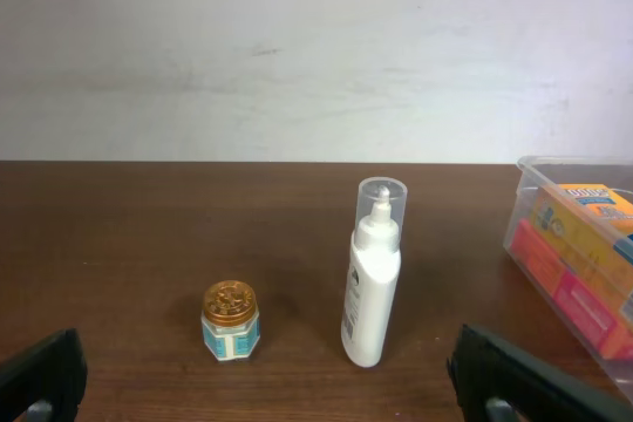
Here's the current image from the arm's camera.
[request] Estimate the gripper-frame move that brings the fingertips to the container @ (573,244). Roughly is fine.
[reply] The TCP reaches the container @ (573,244) after a tool-frame translation of 252 mm to the right, 90 mm down and 200 mm forward.
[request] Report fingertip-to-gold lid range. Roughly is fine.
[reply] From the end effector fingertips to the gold lid it is 184 mm.
